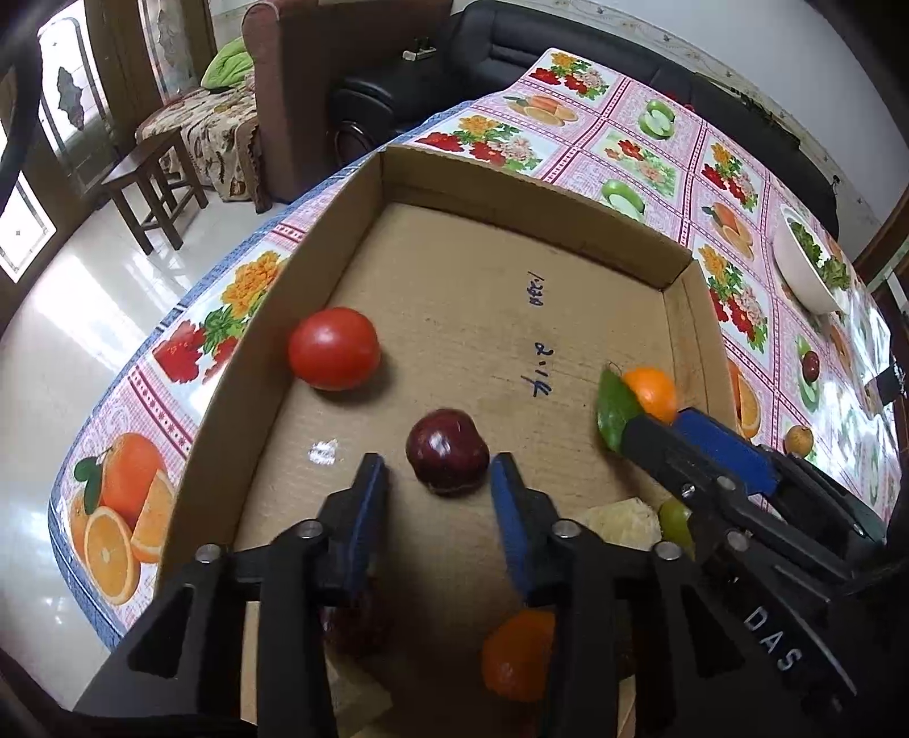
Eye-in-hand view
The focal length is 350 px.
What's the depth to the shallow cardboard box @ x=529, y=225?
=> The depth is 0.191 m.
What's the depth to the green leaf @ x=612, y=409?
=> The depth is 0.125 m.
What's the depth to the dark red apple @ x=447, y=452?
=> The depth is 0.112 m.
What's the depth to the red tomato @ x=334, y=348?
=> The depth is 0.120 m.
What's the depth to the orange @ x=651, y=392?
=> The depth is 0.122 m.
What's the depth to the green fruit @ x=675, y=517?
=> The depth is 0.119 m.
